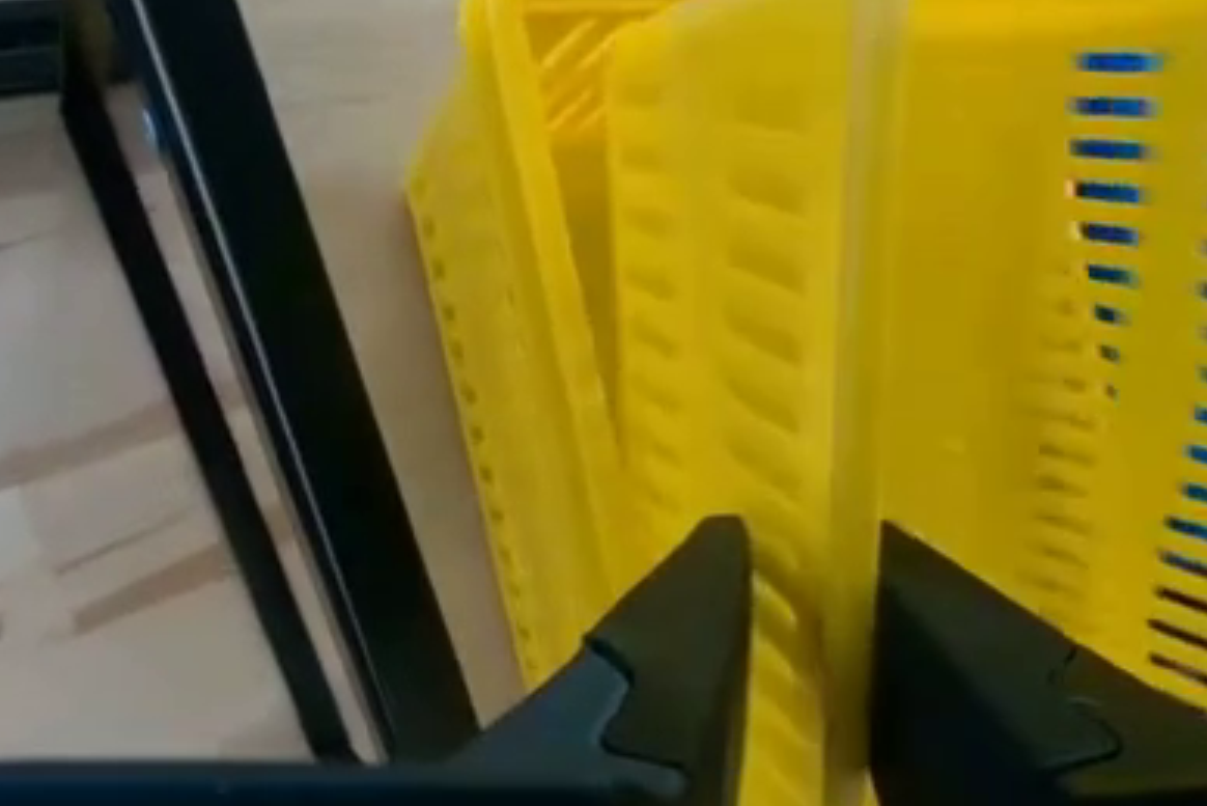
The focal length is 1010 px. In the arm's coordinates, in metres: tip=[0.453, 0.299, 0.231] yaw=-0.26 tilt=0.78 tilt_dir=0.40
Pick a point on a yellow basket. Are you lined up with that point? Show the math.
Yellow basket: pixel (1021, 138)
Spot straight below the gripper: (530, 543)
Error right in the image ~ 0.064 m
Error up in the image ~ 0.067 m
Image right, in the arm's axes = (cos(yaw), sin(yaw)) = (cos(-0.26), sin(-0.26)) = (0.966, -0.257)
Image up, in the arm's axes = (-sin(yaw), cos(yaw)) = (0.257, 0.966)
Move = error right * image right + error up * image up = 0.064 * (0.966, -0.257) + 0.067 * (0.257, 0.966) = (0.079, 0.048) m
New position = tip + move = (0.453, 0.299) + (0.079, 0.048) = (0.532, 0.347) m
Length of the move = sqrt(0.079**2 + 0.048**2) = 0.092 m
Lined up (within 0.02 m)? 0.092 >= 0.02, so no
